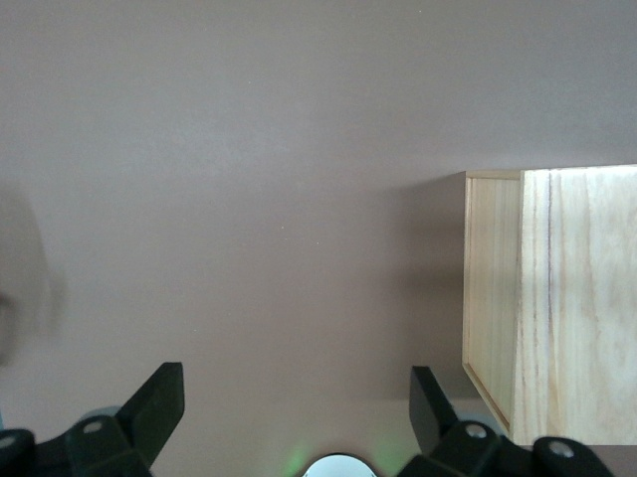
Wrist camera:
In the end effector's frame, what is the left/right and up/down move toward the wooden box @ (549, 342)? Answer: 0.282 meters to the right, 0.082 meters down
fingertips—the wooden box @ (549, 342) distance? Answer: 0.410 meters
